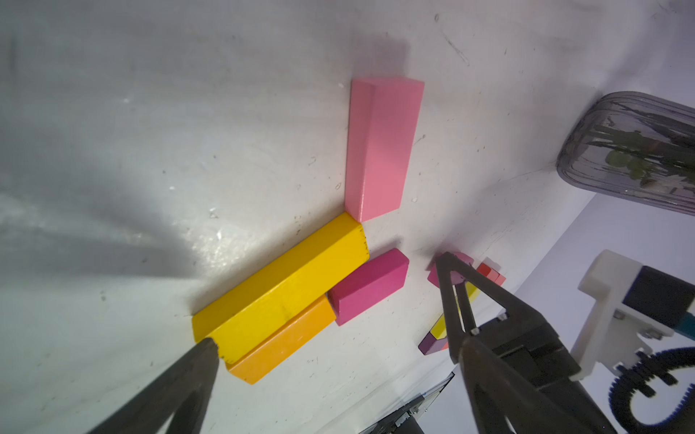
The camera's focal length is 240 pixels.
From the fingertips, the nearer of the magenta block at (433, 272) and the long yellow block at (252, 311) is the long yellow block.
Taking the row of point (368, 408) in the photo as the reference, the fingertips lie above it.
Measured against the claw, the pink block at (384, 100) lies right.
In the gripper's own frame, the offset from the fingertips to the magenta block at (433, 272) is 90 mm to the right, 68 mm down and 127 mm forward.
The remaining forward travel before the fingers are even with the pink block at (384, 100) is 41 mm.
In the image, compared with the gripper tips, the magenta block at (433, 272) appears higher.
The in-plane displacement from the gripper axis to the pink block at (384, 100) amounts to 17 mm to the right and 82 mm up.
